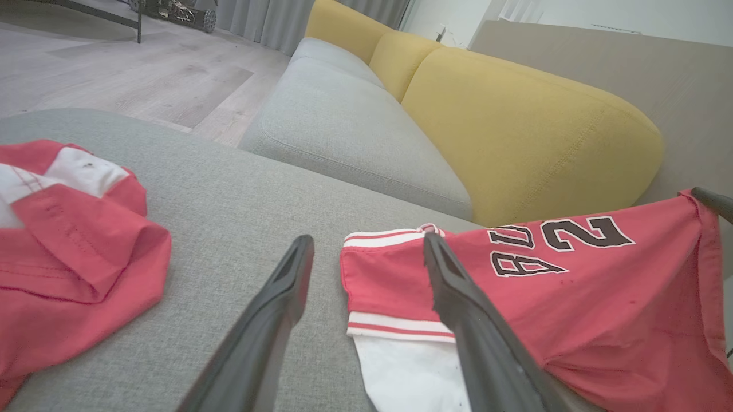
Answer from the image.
Question: Tell me if the spot at 200,37 is farther away than the spot at 119,363.
Answer: yes

Question: Which of the spot at 320,50 or the spot at 362,32 is the shorter distance from the camera?
Answer: the spot at 320,50

Question: is the spot at 147,83 nearer to camera compared to the spot at 226,264
Answer: no

Question: Any idea how far the spot at 362,32 is from the spot at 226,264?
Answer: 2.76 meters

Question: What depth would a depth sensor at the camera report for the spot at 418,370?
Answer: 0.20 meters

Question: The spot at 418,370 to the spot at 320,50, how far?
Answer: 1.93 meters

Question: If I drew a straight line from the spot at 200,37 to the spot at 119,363, how long would it be?
Answer: 2.98 meters

